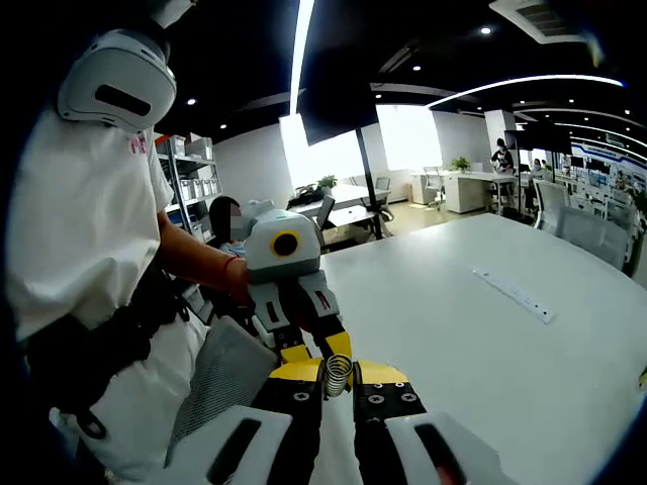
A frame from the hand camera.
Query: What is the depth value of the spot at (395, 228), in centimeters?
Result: roughly 329.3 centimeters
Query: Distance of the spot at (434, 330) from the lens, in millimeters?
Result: roughly 399 millimeters
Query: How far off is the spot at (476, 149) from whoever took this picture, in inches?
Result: roughly 164.9 inches
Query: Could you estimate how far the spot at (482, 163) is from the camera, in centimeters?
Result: roughly 406.1 centimeters
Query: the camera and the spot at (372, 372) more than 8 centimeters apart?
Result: yes
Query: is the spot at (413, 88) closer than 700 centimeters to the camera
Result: yes
